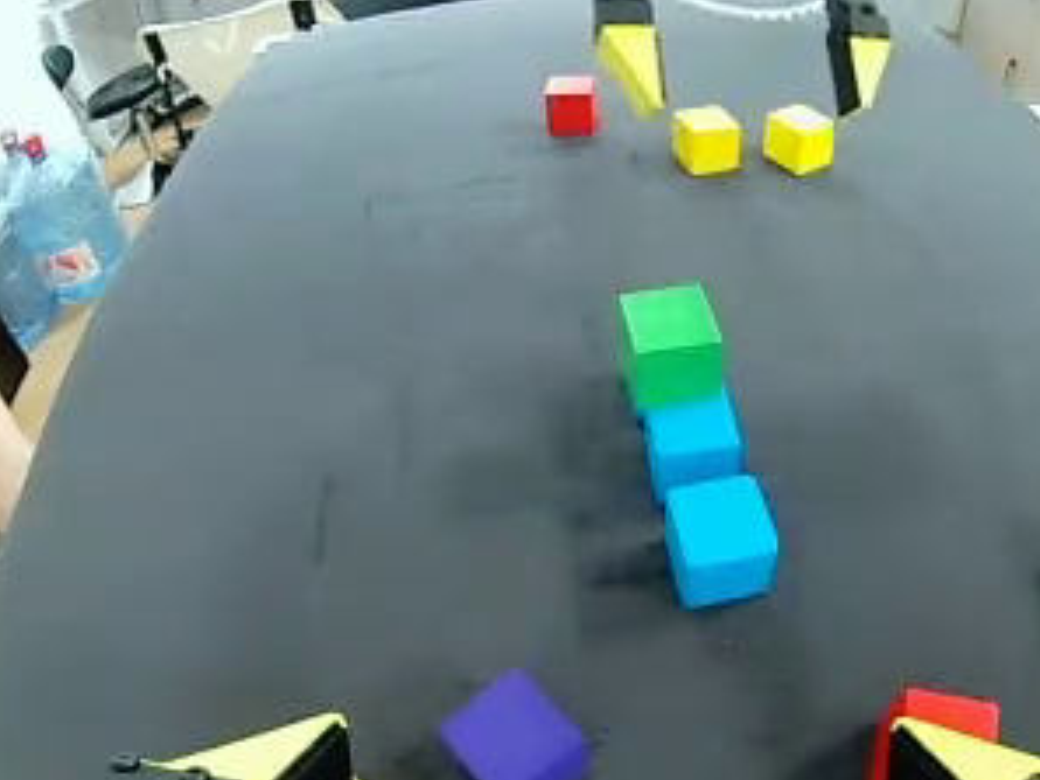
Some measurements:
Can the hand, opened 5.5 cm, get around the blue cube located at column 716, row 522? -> Yes
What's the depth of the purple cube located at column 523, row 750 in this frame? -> 19.0 cm
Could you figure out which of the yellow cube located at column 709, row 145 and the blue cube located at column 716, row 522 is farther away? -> The yellow cube
